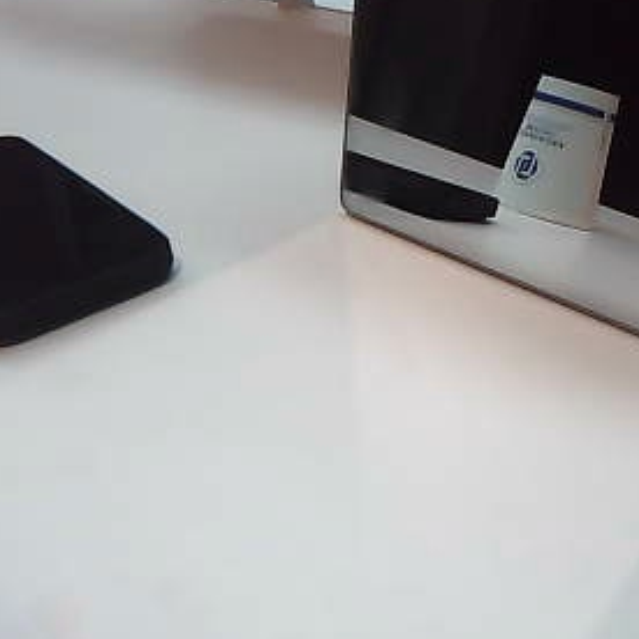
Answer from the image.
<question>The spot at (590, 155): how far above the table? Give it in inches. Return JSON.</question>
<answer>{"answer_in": 2.0}</answer>
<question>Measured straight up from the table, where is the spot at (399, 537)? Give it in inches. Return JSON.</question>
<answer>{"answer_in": 0.0}</answer>
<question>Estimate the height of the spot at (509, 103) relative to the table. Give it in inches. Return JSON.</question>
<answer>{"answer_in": 2.4}</answer>
